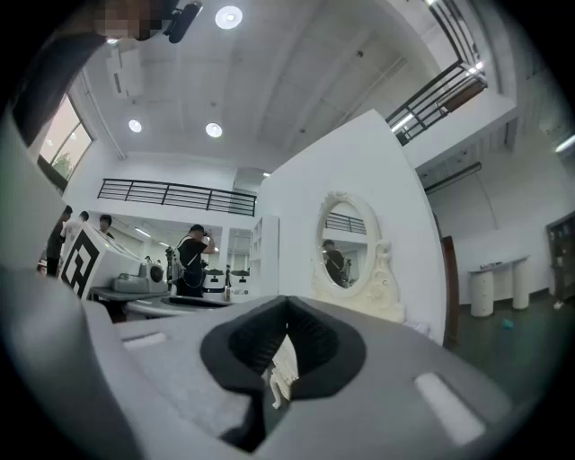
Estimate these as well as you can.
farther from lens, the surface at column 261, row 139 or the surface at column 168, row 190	The surface at column 261, row 139
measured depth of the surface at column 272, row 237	191 centimetres
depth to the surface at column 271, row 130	419 centimetres
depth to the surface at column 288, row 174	195 centimetres
